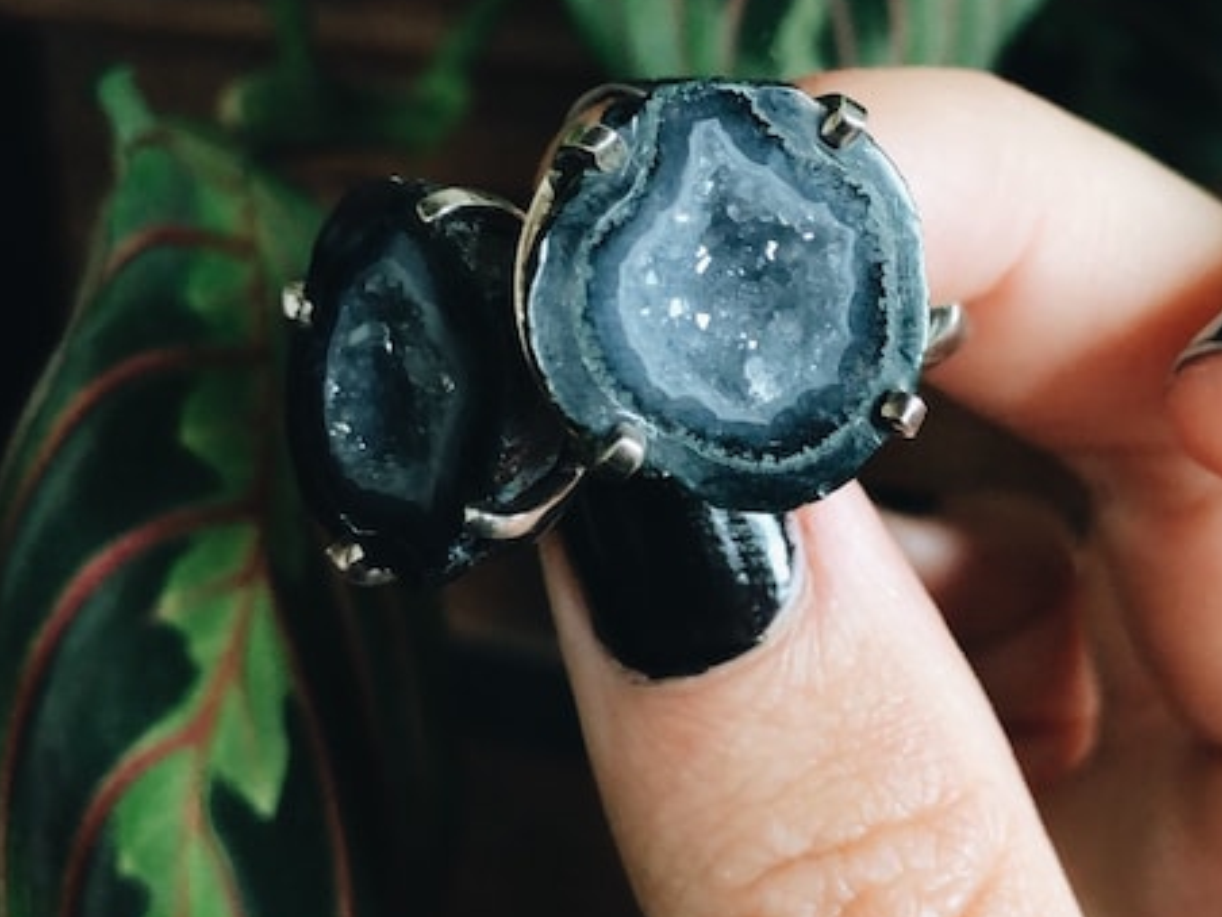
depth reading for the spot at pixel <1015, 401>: 18.8 centimetres.
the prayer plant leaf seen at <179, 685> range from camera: 16.4 centimetres.
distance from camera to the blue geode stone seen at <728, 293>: 13.1 centimetres.
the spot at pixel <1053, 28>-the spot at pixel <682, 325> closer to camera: The spot at pixel <682, 325>.
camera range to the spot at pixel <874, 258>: 13.2 centimetres.
